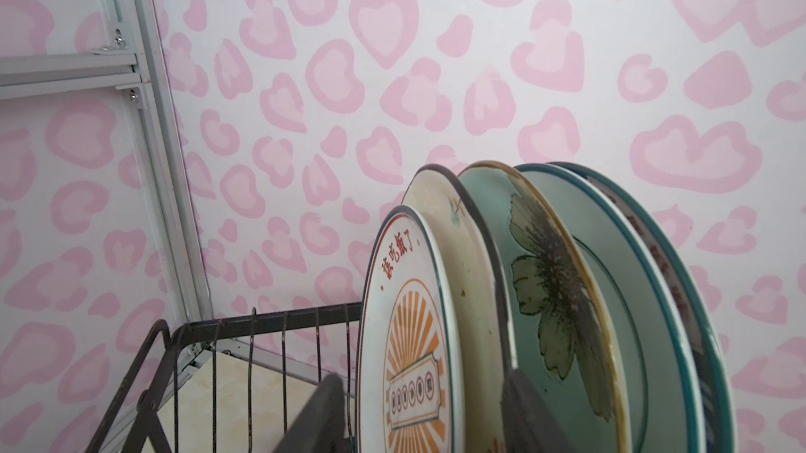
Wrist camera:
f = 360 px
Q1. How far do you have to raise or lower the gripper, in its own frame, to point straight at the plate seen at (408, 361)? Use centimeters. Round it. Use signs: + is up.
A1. -6

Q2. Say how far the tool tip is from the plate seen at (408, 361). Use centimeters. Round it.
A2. 8

